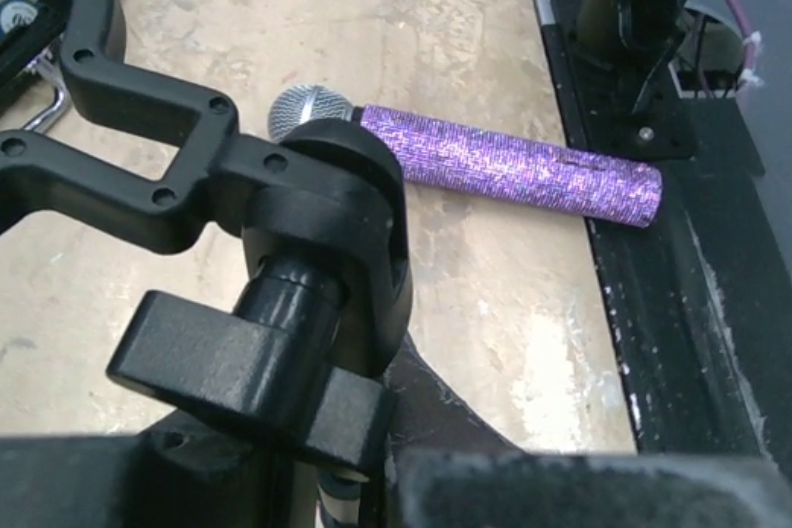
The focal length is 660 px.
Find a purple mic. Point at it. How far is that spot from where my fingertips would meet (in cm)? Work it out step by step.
Where the fingertips would meet: pixel (345, 315), depth ≈ 14.8 cm
Purple mic: pixel (458, 157), depth ≈ 39.1 cm
Forward = object depth - fingertip depth = 39.1 - 14.8 = 24.3 cm
Right of the fingertips ≈ 5.4 cm
Down from the fingertips ≈ -5.4 cm
Distance = sqrt(forward^2 + right^2 + down^2) = sqrt(24.3^2 + 5.4^2 + (-5.4)^2) = 25.5 cm
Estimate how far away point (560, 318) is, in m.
0.378
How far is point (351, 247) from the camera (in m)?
0.095
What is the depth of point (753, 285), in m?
0.383
